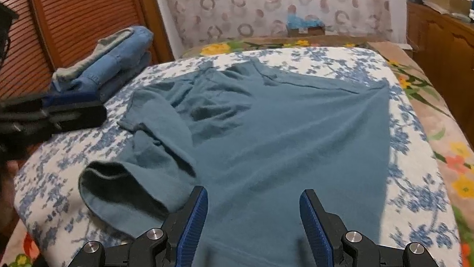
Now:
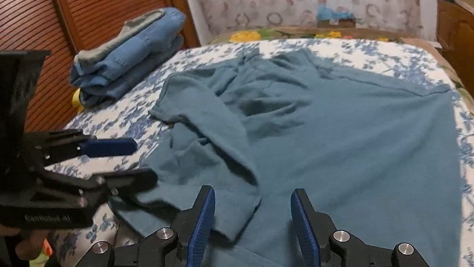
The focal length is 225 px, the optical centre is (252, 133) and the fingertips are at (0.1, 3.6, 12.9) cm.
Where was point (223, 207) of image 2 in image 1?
[170, 196]
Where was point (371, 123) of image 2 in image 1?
[302, 120]
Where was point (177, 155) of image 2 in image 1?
[136, 155]
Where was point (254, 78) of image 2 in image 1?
[205, 89]
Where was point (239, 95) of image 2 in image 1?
[190, 104]
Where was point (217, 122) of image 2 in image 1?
[169, 128]
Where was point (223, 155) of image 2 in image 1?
[172, 153]
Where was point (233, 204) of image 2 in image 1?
[175, 190]
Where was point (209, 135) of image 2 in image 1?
[161, 138]
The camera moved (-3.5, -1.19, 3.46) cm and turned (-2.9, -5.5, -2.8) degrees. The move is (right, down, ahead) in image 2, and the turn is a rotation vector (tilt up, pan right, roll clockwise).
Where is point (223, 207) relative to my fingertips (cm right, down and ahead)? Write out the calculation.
Match in image 1: (170, 196)
Lens distortion: too large to triangulate
Depth by eye ≈ 14.1 cm
Right of the camera ≈ -1.9 cm
Down from the camera ≈ 4.9 cm
From the fingertips = (right, down, depth) − fingertips = (-1.9, 4.9, 14.1) − (0.1, 3.6, 12.9) = (-2.0, 1.3, 1.2) cm
Between the fingers? maybe
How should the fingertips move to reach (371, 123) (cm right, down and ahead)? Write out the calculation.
Match in image 1: (302, 120)
Lens distortion: too large to triangulate
Depth by eye ≈ 18.5 cm
Right of the camera ≈ 11.0 cm
Down from the camera ≈ -1.0 cm
From the fingertips = (right, down, depth) − fingertips = (11.0, -1.0, 18.5) − (0.1, 3.6, 12.9) = (10.9, -4.6, 5.6) cm
Between the fingers? no
